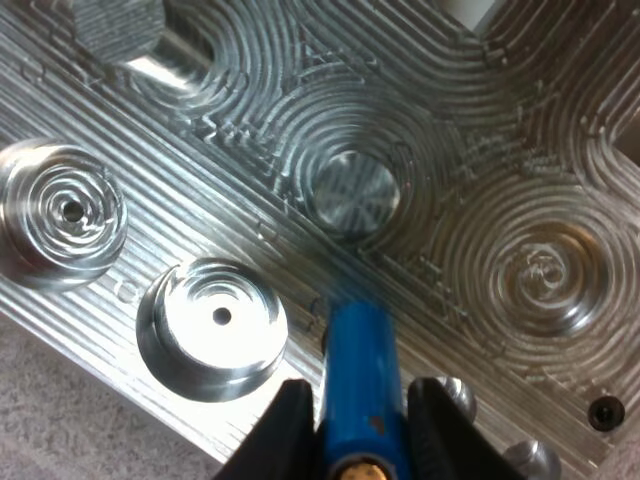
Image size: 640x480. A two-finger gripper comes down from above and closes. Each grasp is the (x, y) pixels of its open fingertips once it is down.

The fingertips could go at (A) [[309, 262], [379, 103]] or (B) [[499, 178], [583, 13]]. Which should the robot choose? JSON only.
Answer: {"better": "A", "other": "misses"}

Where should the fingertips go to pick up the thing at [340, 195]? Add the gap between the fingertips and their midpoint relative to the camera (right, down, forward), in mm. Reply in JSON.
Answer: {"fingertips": [[292, 242], [406, 130]], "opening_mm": 39, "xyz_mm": [5, -15, 149]}

